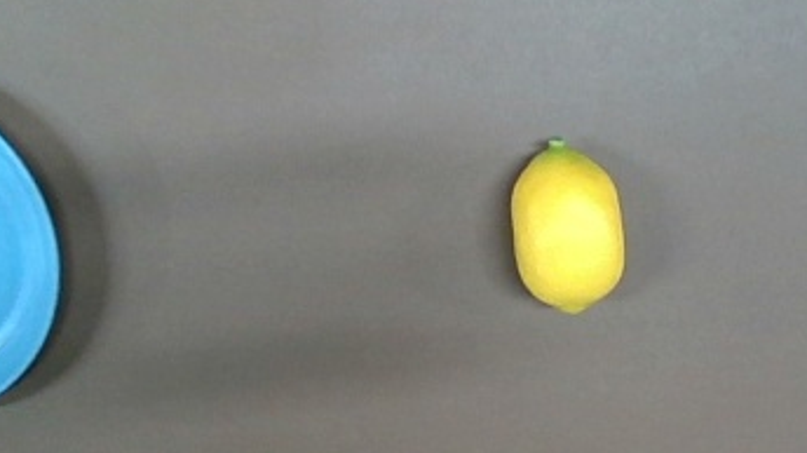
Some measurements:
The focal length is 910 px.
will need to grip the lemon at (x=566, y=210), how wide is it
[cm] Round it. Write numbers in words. six centimetres
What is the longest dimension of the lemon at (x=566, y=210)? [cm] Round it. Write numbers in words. nine centimetres
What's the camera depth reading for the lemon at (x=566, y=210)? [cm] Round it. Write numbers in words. forty-six centimetres
